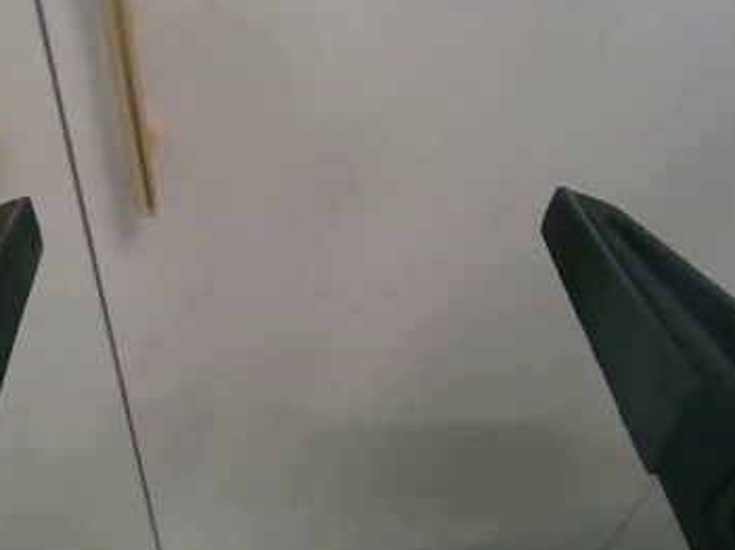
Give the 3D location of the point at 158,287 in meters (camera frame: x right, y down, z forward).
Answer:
(-0.127, 0.008, 0.401)

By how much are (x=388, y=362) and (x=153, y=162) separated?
0.219 metres

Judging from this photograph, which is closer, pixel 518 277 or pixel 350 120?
pixel 350 120

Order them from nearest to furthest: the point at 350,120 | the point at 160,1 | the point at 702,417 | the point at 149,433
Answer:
1. the point at 702,417
2. the point at 160,1
3. the point at 350,120
4. the point at 149,433

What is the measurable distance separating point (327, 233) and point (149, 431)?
9.53 inches

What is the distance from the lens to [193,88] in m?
0.309

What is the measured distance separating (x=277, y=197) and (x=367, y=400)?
0.661 ft

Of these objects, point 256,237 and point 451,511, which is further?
point 451,511

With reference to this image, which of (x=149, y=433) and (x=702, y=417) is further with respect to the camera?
(x=149, y=433)

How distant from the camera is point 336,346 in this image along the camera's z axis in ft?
1.499

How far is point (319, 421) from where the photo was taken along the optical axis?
1.703 feet

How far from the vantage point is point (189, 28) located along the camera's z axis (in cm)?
28.8

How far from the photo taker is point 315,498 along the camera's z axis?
24.03 inches

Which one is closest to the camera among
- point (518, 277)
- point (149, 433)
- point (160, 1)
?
point (160, 1)

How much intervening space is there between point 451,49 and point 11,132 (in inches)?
8.49

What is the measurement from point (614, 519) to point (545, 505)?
0.262 ft

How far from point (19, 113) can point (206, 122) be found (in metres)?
0.092

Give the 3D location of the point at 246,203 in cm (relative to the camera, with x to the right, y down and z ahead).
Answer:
(-6.6, -3.8, 36.3)

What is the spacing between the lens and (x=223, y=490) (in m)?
0.586

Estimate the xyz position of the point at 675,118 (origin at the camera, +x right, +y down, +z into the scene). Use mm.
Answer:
(148, -77, 358)

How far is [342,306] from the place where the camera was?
430 mm

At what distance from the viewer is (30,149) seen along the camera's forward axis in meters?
0.320

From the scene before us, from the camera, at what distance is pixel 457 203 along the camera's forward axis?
38.1 centimetres
